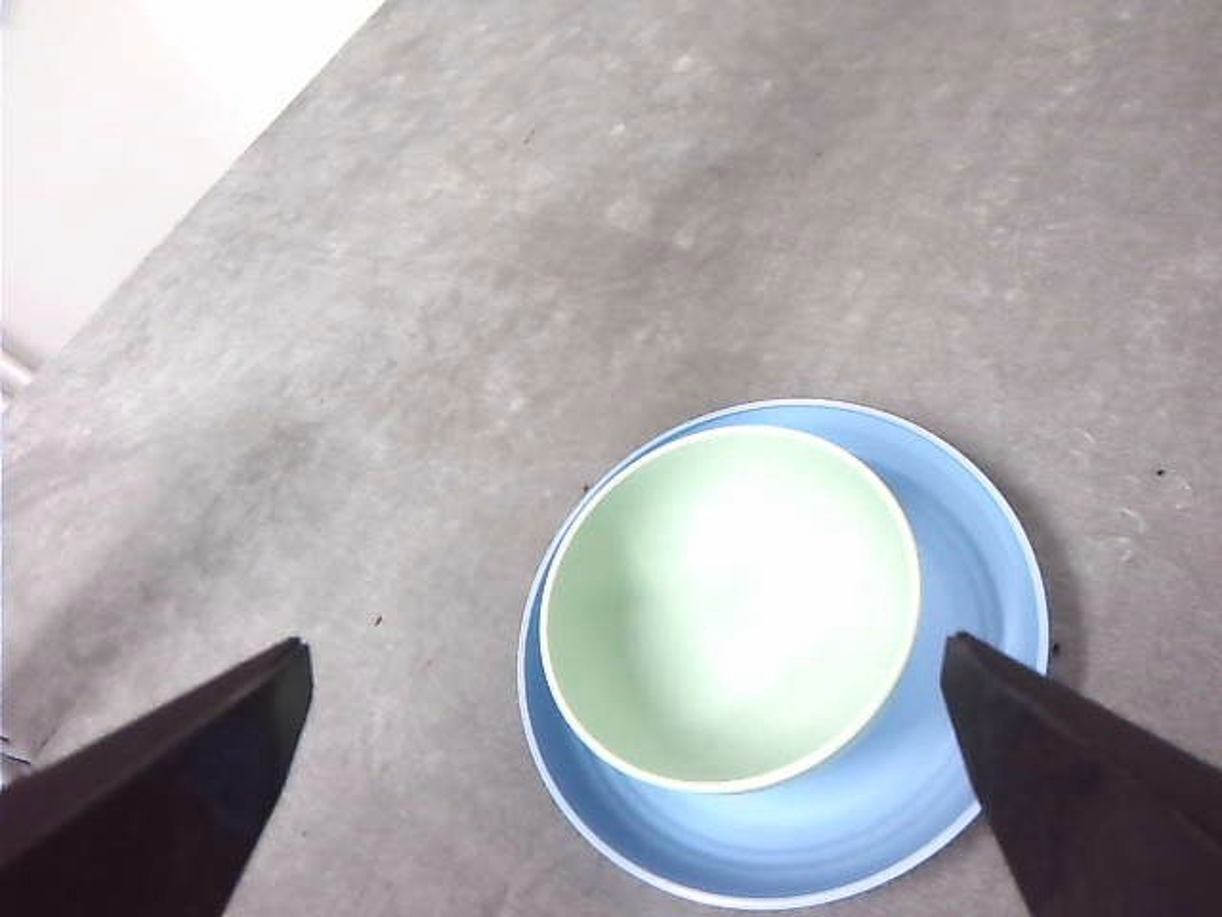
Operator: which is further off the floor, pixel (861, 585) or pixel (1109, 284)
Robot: pixel (861, 585)
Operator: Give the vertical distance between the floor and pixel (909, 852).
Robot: about 1.6 cm
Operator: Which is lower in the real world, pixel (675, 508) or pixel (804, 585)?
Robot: pixel (804, 585)
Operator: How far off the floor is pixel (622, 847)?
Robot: about 1.5 cm
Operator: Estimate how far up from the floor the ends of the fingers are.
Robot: about 21.0 cm
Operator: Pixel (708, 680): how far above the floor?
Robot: about 1.9 cm
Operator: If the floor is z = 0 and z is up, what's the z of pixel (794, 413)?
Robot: about 2.2 cm
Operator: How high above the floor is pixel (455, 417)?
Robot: about 0.0 cm
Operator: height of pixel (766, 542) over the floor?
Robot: about 2.8 cm
